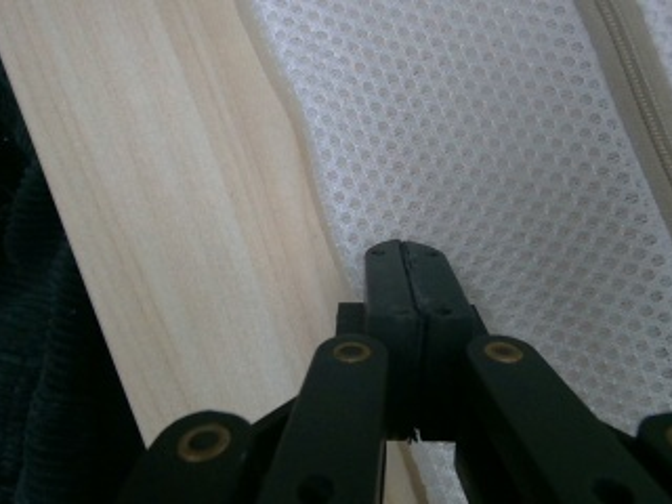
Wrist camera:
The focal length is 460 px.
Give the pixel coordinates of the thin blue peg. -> thin blue peg not found
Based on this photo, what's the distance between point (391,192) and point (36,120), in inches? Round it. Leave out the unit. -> 4
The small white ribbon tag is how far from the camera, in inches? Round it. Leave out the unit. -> no small white ribbon tag in view
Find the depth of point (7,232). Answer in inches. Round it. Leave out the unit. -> 6
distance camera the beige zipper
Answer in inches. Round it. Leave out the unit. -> 4
